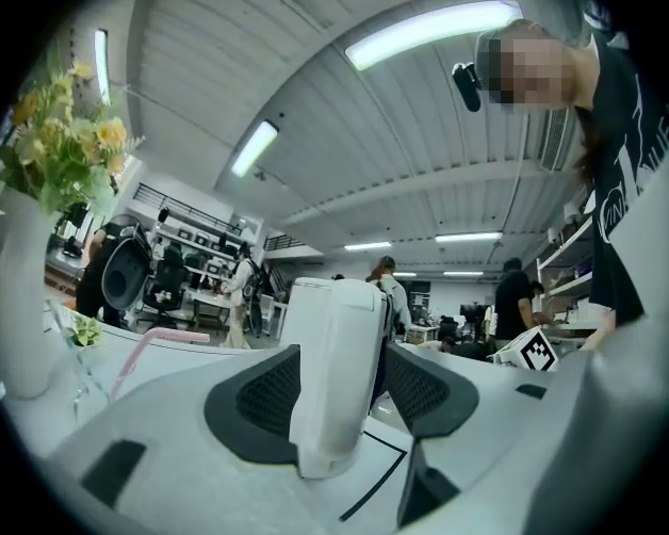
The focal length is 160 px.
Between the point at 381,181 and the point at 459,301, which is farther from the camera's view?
the point at 459,301

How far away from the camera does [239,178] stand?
2.58m

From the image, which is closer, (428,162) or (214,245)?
(428,162)

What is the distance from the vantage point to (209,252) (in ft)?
8.03

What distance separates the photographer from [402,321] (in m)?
1.15

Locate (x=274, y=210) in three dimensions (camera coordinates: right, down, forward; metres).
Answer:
(-1.443, -1.361, 3.607)

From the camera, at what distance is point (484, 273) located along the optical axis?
3.61 metres

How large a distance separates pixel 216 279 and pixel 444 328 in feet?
17.37

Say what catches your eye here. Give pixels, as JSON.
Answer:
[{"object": "kettle handle", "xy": [333, 366]}]

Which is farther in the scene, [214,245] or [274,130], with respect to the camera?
[214,245]

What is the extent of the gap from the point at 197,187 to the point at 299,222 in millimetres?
2506

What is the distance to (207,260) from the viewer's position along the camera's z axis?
242.3 centimetres

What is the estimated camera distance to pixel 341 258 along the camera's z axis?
4901 mm

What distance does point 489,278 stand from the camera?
12.462 feet

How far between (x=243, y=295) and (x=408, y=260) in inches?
187.88

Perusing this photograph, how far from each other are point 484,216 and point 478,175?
4.082ft

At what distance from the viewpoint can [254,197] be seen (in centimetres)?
318.3

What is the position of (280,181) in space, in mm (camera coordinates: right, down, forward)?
(-941, -1488, 2532)
